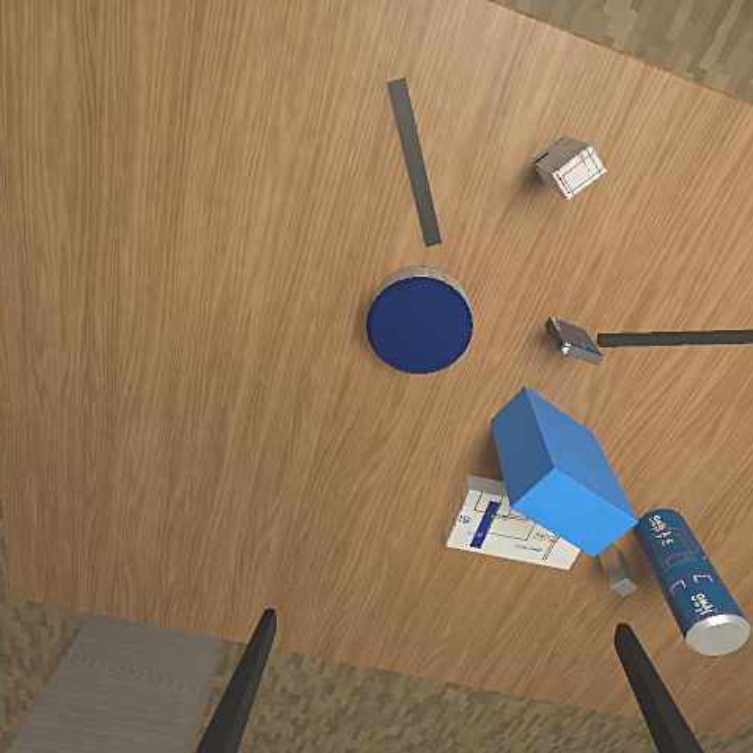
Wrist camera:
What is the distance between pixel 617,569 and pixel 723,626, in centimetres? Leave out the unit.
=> 11.9
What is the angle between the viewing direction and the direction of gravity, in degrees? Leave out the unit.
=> 30
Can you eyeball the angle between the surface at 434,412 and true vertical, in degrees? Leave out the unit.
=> 90
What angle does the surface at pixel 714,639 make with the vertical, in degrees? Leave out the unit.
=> 90
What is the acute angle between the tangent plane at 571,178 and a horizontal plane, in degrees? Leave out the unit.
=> 0
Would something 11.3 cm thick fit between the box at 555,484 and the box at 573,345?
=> No
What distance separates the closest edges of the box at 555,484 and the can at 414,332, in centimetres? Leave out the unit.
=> 7.7
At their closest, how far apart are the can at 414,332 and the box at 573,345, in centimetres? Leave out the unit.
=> 6.5
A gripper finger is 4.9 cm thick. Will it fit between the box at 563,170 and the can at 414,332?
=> Yes
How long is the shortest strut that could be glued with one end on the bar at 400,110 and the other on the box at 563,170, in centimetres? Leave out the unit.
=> 7.6
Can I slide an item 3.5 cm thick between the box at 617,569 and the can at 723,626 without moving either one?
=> No
